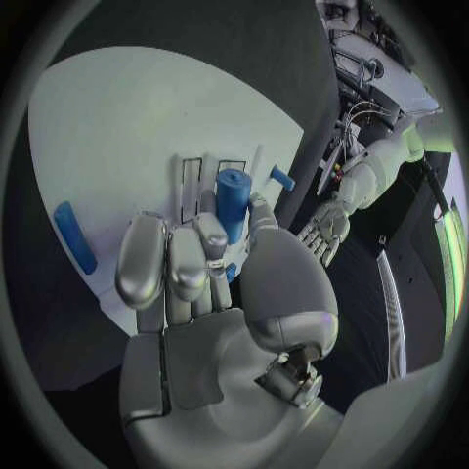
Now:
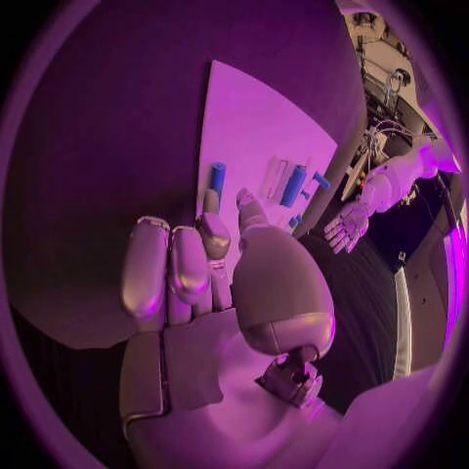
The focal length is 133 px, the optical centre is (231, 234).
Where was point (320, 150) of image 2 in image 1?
[278, 138]
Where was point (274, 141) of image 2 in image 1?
[166, 130]
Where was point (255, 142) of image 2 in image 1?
[122, 144]
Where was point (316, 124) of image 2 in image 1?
[261, 96]
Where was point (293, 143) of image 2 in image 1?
[217, 127]
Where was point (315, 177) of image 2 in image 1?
[273, 175]
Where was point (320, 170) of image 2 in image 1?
[283, 165]
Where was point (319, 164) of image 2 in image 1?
[280, 157]
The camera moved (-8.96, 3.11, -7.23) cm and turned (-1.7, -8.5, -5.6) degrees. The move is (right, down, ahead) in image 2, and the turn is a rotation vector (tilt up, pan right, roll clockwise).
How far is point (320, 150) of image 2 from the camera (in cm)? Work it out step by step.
In image 1: (278, 138)
Lens distortion: too large to triangulate
Depth by eye: about 24.5 cm
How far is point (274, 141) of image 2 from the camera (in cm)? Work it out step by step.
In image 1: (166, 130)
Lens distortion: too large to triangulate
Depth by eye: about 16.2 cm
